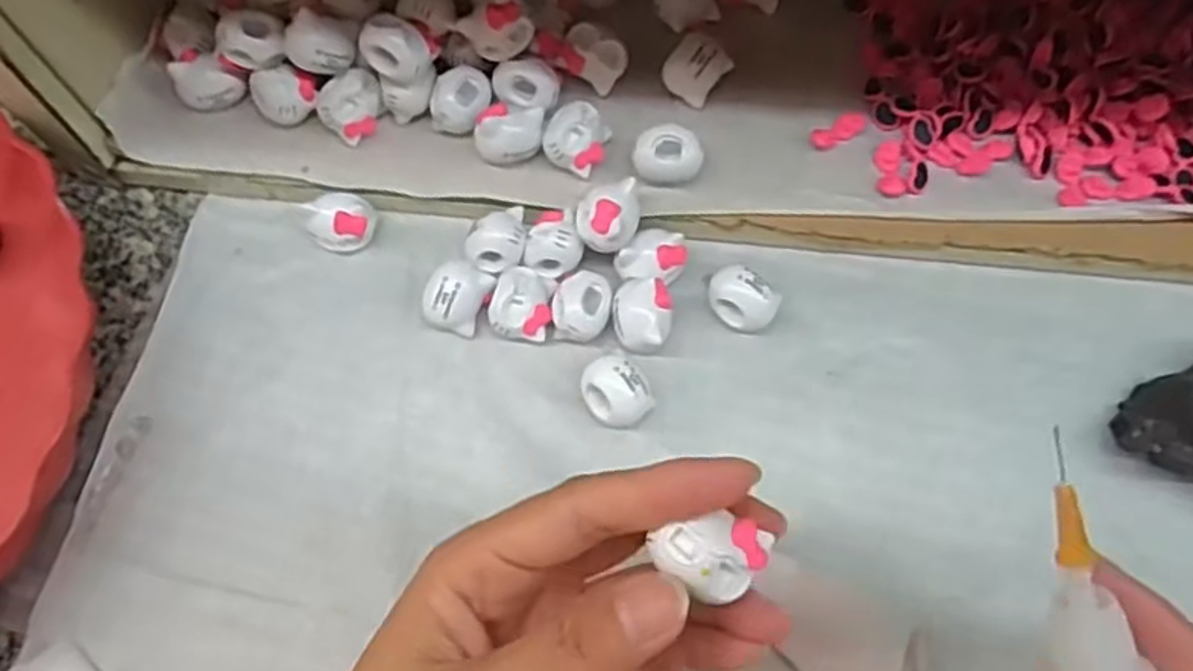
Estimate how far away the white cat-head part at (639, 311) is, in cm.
31.0
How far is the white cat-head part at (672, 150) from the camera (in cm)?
32.2
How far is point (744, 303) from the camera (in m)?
0.305
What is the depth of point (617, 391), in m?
0.293
